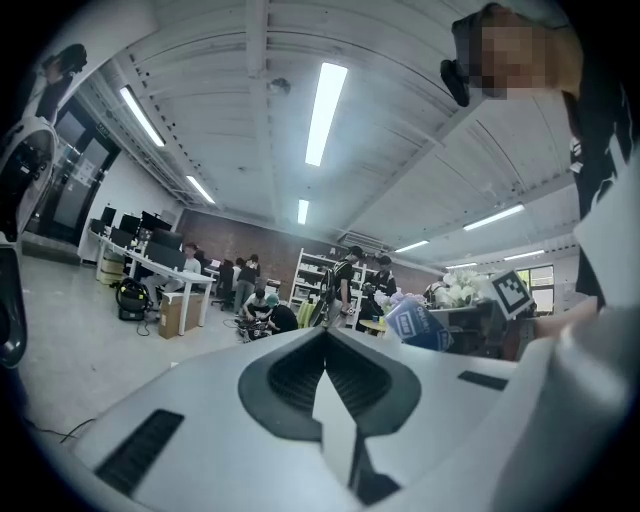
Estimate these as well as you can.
Q: Is the point at (238, 342) nearer to the point the photo was taken from than the point at (435, 279)?
A: yes
Q: How far is it from the point at (385, 262) over to the point at (300, 276) (m)? Number only.
A: 2.65
Q: How distant is the point at (282, 158) from the point at (421, 176) (m)? Number only.
A: 2.26
Q: Need the closer of the point at (282, 158) and the point at (300, 276) to the camera.
A: point at (282, 158)
Q: From this vantage point, how far off is the point at (385, 262) (m)? Number only.
A: 2.24
Q: How far into the scene is the point at (350, 205), counting from the camera (m)? Number only.
A: 3.26
Q: Work out how far the point at (238, 342) is from the point at (350, 205). (in m) Number only.
A: 3.30
